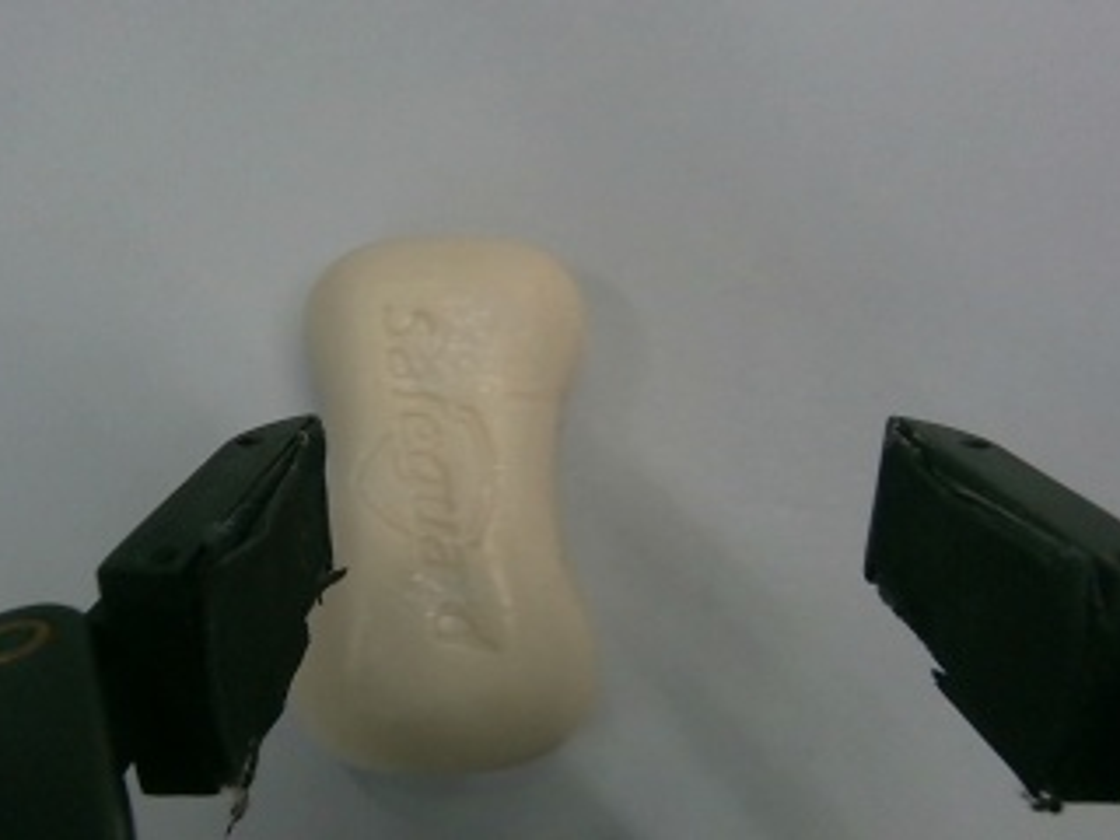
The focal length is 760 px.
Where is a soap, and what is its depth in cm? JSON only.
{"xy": [446, 684], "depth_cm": 11.6}
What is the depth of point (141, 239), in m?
0.162
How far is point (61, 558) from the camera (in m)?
0.149
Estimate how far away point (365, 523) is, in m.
0.121
